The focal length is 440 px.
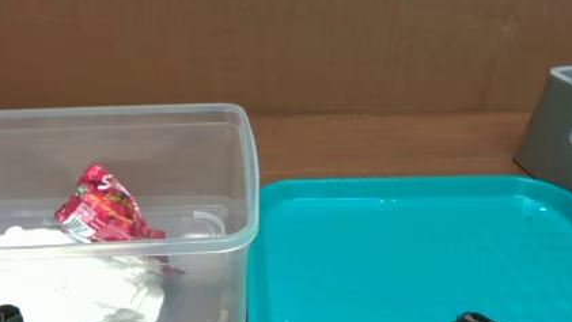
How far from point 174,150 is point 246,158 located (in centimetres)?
11.3

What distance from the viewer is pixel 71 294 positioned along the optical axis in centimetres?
26.1

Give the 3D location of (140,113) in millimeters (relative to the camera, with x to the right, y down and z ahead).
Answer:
(-122, -40, 361)

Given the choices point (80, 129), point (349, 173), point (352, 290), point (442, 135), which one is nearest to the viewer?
point (352, 290)

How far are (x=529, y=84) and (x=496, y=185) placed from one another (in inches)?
10.01

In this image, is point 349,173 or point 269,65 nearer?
point 349,173

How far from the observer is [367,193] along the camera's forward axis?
441mm

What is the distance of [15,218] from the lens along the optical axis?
0.385 metres

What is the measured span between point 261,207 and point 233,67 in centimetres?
25.7

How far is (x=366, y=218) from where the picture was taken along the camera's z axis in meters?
0.412

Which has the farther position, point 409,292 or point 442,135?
point 442,135

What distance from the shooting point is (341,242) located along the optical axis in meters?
0.378

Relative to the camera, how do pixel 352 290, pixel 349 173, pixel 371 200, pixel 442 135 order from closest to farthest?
pixel 352 290
pixel 371 200
pixel 349 173
pixel 442 135

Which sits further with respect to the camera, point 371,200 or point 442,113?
point 442,113

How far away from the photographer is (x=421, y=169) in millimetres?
503

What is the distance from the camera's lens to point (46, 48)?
574 mm

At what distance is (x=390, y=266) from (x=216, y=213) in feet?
0.515

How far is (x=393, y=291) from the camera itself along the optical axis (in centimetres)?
33.1

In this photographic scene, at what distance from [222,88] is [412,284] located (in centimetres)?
38.0

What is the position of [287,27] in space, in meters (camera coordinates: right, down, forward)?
(0.000, -0.170, 0.573)

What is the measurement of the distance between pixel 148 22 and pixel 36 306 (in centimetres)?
40.9

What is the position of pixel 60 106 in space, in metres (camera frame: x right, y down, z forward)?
(-0.330, -0.080, 0.617)

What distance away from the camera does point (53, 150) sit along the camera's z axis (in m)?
0.368
